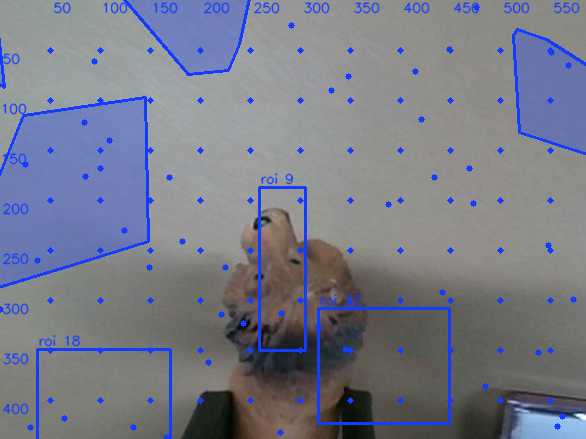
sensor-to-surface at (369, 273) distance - 22.0 centimetres.
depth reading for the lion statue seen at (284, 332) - 13.5 centimetres.
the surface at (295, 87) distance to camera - 21.7 centimetres.
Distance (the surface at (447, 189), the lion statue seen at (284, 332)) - 10.8 centimetres.
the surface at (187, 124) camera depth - 21.8 centimetres.
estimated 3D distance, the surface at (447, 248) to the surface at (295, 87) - 7.9 centimetres.
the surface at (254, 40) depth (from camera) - 21.7 centimetres.
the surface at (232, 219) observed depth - 21.9 centimetres.
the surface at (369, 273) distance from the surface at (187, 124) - 8.4 centimetres.
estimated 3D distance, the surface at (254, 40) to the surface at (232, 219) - 6.4 centimetres.
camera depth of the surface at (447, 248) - 22.0 centimetres.
